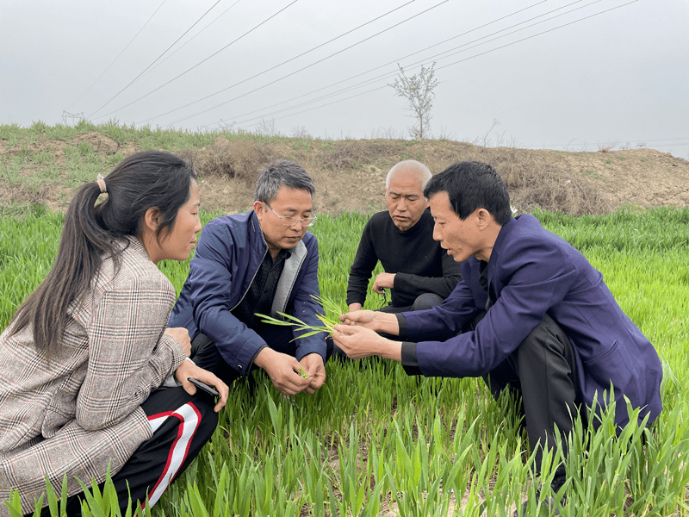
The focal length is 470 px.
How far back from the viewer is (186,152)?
567 inches

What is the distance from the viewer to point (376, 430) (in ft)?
7.44

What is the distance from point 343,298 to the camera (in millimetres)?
4113

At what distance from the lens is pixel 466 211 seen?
6.44 ft

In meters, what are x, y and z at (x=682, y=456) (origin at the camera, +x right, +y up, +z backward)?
(1.19, -0.70, -1.67)

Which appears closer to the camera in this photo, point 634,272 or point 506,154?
point 634,272

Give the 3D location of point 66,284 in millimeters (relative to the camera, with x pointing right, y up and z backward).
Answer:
(-818, -77, -1396)

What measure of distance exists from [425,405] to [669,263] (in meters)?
4.93

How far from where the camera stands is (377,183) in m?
15.4

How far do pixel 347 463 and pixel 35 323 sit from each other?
1033mm

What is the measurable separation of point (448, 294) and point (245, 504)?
212cm

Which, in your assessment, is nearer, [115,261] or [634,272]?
[115,261]

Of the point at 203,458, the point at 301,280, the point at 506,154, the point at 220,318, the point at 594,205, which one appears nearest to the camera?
the point at 203,458

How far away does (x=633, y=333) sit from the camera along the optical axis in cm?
188

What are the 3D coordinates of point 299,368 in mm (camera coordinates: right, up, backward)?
(-205, -497, -2145)

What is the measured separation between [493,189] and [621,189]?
1691cm

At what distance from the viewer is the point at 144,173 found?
5.15ft

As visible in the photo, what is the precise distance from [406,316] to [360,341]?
516 millimetres

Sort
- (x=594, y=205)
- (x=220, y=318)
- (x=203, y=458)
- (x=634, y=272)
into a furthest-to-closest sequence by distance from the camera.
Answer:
(x=594, y=205)
(x=634, y=272)
(x=220, y=318)
(x=203, y=458)

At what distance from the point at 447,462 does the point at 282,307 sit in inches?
57.2

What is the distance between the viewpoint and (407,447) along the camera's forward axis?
1.87 meters

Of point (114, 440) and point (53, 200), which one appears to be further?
point (53, 200)

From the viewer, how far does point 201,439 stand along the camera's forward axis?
1663 millimetres
